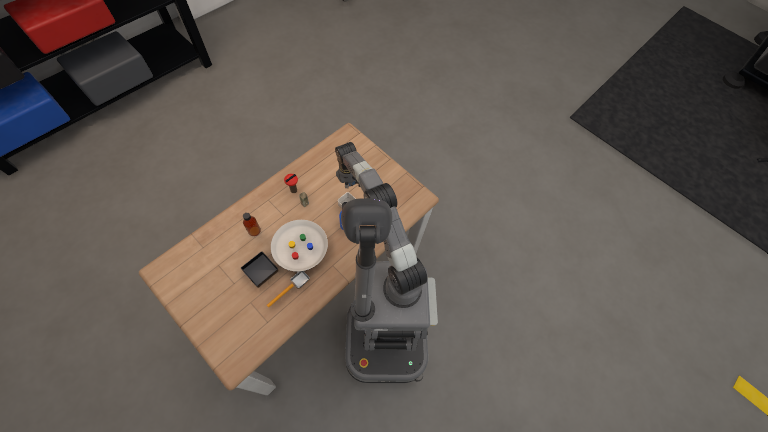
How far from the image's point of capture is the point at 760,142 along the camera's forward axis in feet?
11.033

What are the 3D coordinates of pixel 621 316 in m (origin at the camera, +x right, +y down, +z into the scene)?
(1.568, 0.663, 2.597)

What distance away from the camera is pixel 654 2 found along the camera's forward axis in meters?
4.223

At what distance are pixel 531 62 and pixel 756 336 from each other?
2697mm

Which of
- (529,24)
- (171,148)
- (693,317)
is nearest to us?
(693,317)

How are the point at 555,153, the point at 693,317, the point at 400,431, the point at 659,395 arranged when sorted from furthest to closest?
1. the point at 555,153
2. the point at 693,317
3. the point at 659,395
4. the point at 400,431

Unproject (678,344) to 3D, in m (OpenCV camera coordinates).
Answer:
(1.898, 0.828, 2.535)

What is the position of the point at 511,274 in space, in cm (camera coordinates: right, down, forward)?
(87.0, 39.9, 268.2)

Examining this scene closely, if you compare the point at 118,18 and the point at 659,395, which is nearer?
the point at 659,395

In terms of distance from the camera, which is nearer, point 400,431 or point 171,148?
point 400,431

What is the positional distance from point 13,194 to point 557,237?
3.823 m

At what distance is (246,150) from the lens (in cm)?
300.7

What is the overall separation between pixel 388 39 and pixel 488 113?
1202 mm

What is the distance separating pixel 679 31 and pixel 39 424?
19.676ft

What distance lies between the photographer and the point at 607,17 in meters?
4.051

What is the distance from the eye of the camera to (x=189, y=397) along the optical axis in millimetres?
2216

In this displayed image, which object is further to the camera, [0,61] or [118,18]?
[118,18]

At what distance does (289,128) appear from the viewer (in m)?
3.131

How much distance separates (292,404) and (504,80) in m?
3.081

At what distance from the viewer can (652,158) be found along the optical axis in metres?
3.205

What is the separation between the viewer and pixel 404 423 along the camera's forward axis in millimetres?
2226

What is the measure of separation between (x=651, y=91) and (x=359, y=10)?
2.820m

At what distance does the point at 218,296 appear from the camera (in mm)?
1731
